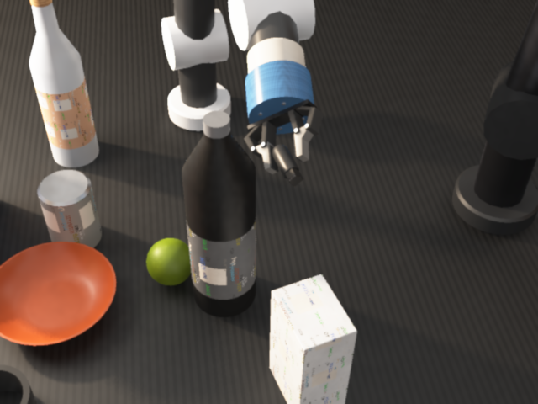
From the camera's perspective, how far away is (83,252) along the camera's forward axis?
104.0 cm

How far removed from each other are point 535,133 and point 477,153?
269 millimetres

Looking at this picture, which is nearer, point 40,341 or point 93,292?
point 40,341

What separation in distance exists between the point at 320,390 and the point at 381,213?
0.37m

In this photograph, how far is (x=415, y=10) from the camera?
1577 millimetres

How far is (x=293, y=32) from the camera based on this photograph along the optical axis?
3.013 feet

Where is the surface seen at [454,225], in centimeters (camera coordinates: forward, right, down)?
(112.4, 28.8, 3.6)

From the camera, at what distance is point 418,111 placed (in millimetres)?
1325

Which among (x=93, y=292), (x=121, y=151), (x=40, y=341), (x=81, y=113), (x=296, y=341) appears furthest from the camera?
(x=121, y=151)

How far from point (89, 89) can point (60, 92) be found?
26.5cm

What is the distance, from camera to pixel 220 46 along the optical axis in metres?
1.18

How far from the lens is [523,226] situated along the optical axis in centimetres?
110.4

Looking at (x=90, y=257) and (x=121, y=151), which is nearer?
(x=90, y=257)

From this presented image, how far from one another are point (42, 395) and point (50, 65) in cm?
47.4

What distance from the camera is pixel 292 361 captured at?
0.83m

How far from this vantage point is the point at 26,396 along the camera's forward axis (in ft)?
2.80

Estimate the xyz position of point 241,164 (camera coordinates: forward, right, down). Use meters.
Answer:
(0.835, -0.032, -0.043)
